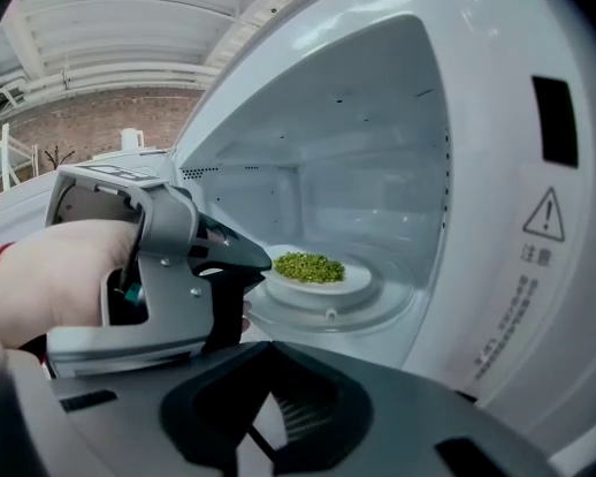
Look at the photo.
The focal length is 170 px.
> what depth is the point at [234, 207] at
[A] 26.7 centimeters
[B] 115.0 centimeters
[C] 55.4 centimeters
A
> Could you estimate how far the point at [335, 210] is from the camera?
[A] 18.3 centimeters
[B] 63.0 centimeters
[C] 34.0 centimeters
C
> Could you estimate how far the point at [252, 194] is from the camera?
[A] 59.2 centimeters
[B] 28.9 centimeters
B
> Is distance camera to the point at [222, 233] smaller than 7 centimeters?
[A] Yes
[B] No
B
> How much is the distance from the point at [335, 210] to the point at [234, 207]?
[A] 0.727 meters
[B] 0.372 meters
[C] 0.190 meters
C
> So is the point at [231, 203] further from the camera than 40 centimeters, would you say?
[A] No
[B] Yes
A
